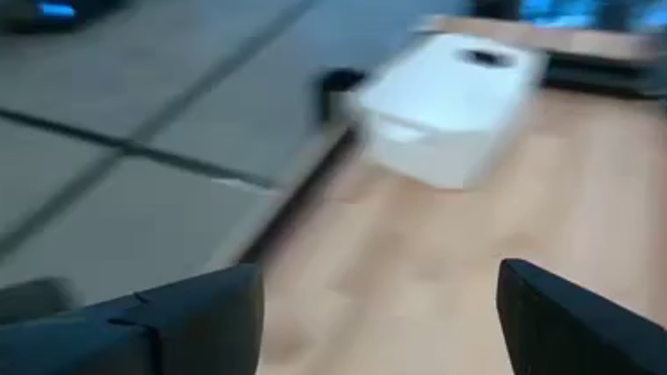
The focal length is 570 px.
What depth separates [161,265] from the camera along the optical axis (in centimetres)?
170.0

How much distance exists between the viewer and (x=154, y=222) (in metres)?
1.862

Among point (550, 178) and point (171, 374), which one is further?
point (550, 178)

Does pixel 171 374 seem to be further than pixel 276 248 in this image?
No

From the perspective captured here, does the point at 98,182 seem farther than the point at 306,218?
Yes

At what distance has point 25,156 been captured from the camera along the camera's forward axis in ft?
7.365

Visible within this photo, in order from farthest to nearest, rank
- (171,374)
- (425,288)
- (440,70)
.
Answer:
(440,70) → (425,288) → (171,374)

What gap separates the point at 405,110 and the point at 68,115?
2.194 metres

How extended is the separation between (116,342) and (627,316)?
2.63 inches

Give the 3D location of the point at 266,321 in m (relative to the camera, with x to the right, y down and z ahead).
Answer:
(-0.058, 0.116, 0.490)

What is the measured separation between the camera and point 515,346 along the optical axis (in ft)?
0.320

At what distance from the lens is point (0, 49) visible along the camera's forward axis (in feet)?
10.174

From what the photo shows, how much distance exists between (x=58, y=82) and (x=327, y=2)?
4.812 feet

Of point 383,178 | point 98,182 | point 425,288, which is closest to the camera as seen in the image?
point 425,288

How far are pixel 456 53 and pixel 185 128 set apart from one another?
5.729 ft

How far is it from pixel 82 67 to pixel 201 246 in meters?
1.585

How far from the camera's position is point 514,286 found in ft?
0.322

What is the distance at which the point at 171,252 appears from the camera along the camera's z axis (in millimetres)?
1743

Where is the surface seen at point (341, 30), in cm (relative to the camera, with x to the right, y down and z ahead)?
(3.9, -79.8, 287.6)

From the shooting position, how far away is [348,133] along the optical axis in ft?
2.231

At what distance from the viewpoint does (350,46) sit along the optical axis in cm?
272.5

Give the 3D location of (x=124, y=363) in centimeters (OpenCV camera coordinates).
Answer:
(-2.2, 1.9, 5.9)

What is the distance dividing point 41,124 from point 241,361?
266.7cm
